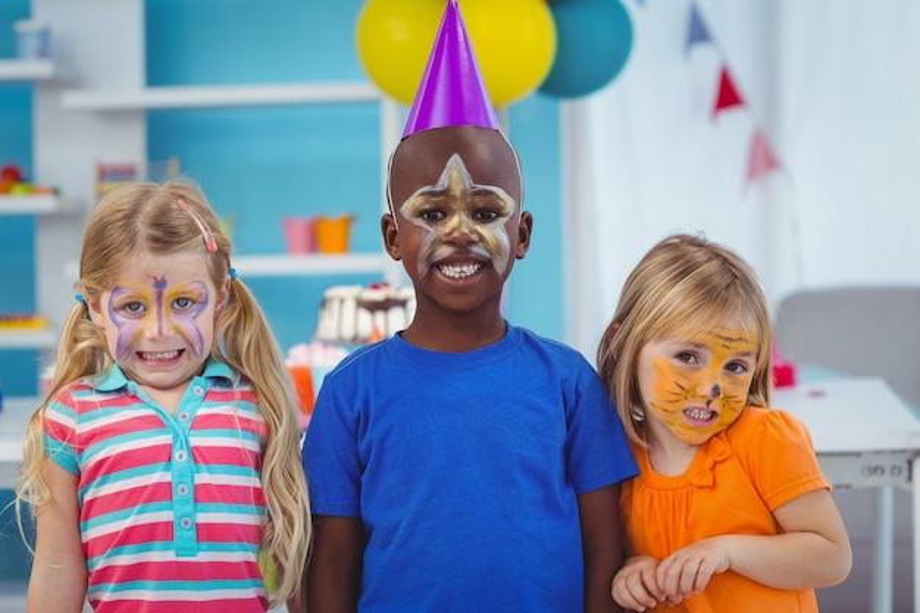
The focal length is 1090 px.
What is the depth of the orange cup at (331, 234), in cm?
340.6
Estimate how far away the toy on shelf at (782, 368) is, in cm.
207.8
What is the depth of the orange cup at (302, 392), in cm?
174.2
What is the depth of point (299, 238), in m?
3.45
